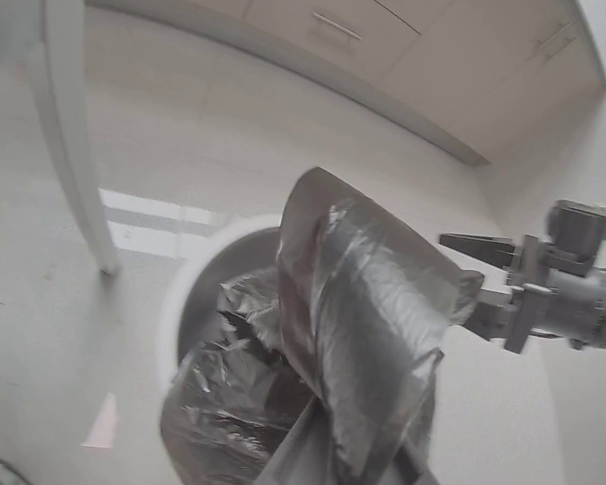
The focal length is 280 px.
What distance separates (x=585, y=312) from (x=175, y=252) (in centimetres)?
49.7

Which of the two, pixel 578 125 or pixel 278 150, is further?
pixel 578 125

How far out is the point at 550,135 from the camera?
34.56 inches

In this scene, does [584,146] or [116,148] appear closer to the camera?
[116,148]

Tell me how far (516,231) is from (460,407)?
33.80 inches

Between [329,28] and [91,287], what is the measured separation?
0.794m

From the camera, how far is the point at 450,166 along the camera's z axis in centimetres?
114.1

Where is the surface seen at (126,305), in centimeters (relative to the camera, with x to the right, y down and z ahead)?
(-25.4, 8.9, 36.6)

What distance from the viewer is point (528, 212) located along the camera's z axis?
97.1 cm

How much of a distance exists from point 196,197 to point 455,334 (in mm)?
706

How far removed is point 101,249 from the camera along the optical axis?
0.968 feet

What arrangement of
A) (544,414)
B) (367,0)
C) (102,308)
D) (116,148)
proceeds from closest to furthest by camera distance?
(102,308) < (116,148) < (367,0) < (544,414)

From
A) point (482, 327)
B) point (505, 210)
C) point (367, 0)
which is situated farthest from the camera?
point (505, 210)

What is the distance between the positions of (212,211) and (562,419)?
140.3 cm

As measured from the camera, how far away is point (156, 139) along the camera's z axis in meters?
0.498

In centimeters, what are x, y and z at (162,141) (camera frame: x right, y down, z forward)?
(-27.6, -19.3, 50.2)

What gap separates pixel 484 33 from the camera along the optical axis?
601 mm

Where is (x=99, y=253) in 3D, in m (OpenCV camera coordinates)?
(-0.249, 0.014, 0.305)

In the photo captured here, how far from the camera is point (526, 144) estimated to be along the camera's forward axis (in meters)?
0.984

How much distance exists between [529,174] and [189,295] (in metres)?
1.372

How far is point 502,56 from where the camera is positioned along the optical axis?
65.7cm

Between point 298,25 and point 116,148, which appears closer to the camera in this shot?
point 116,148

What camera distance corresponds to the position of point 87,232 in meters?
0.257
